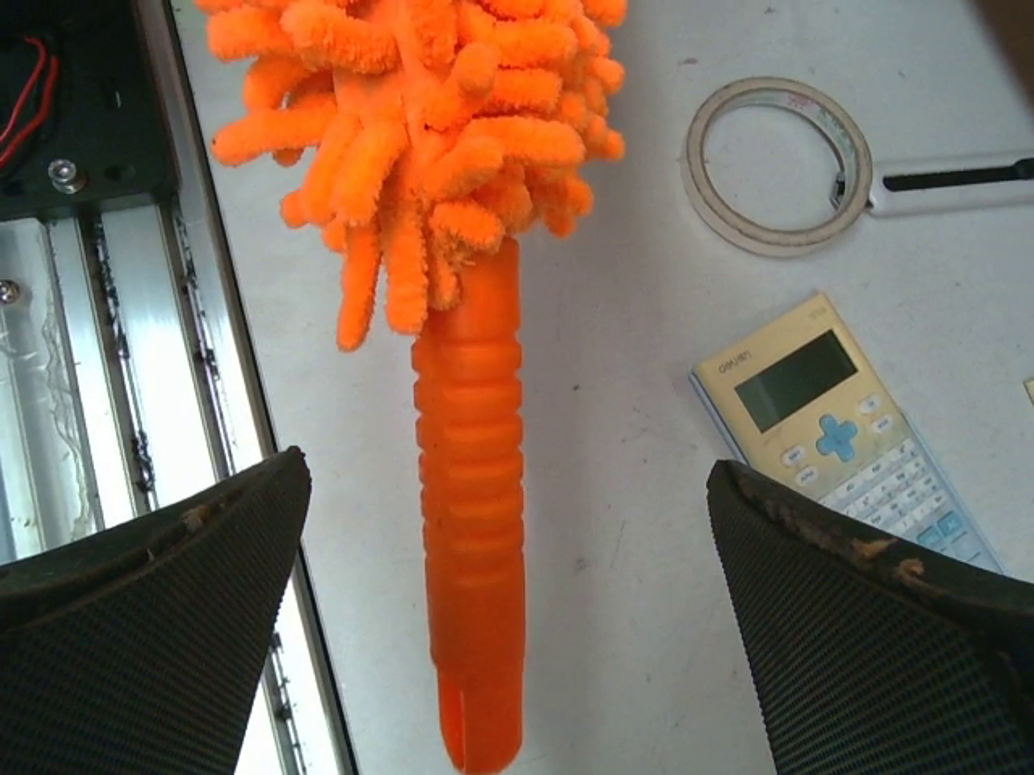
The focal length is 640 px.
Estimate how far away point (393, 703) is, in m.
0.238
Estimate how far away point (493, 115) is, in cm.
11.6
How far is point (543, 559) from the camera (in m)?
0.259
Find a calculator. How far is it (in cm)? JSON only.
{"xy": [795, 396], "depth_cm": 27.8}
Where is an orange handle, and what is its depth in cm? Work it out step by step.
Position in the image: (469, 347)
Opposite edges: (421, 508), (521, 505)
Span in the image = √((521 − 421)² + (508 − 505)²) = 100 px
True span ≈ 2.2 cm
Depth = focal length × true span ÷ span in the image = 640 × 2.2 ÷ 100 = 14.1 cm
